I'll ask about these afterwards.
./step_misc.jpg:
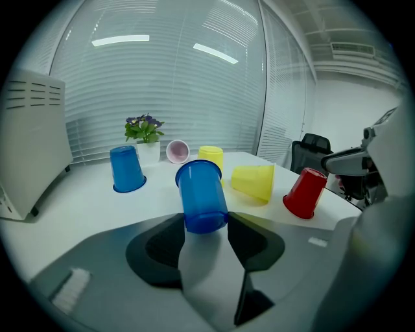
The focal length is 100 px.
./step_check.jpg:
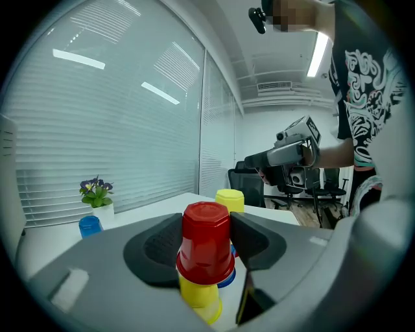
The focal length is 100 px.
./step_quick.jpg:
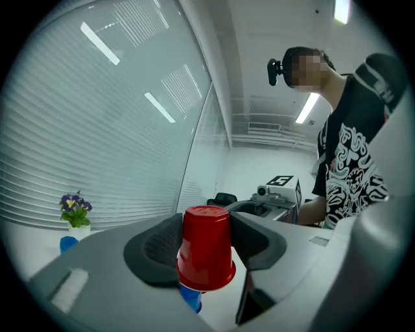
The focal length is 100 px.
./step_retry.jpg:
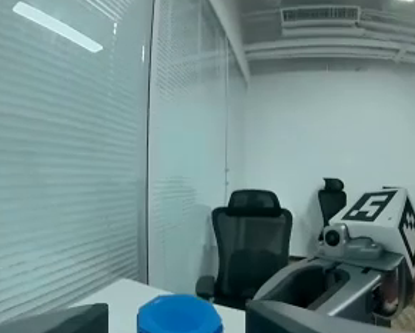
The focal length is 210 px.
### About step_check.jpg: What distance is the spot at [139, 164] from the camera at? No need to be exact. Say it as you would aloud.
Thirty-eight centimetres

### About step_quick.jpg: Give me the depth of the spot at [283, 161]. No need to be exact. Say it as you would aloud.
Two hundred sixty-two centimetres

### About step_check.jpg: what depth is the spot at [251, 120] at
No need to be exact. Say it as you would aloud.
Two hundred sixty-five centimetres

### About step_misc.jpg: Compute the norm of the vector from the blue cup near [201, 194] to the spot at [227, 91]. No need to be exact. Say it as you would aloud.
Forty-nine centimetres

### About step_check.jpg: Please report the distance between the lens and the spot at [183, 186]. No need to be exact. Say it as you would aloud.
Sixty-four centimetres

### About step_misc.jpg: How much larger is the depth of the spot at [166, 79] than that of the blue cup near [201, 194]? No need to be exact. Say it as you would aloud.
Seventeen centimetres

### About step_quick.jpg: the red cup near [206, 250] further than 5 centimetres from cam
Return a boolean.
True

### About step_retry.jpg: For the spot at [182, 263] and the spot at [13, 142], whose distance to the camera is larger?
The spot at [182, 263]

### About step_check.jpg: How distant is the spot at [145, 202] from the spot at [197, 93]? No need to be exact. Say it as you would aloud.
Eighty-seven centimetres

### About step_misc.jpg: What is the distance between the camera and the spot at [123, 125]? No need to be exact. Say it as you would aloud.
Twenty-six centimetres

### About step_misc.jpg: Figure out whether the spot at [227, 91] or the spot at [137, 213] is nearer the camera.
The spot at [137, 213]

